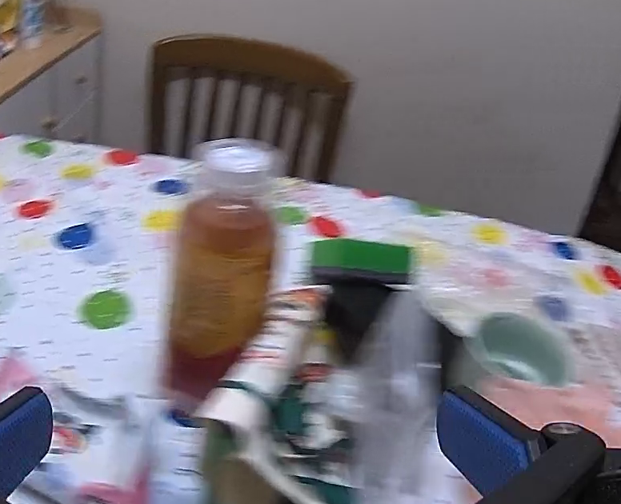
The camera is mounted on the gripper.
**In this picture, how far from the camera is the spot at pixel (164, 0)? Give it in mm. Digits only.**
1185

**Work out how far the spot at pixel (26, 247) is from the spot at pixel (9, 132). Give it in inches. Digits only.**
15.5

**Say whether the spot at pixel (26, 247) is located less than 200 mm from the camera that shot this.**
No.

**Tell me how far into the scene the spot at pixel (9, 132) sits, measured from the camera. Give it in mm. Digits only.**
808

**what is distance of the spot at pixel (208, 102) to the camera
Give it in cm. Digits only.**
129.5

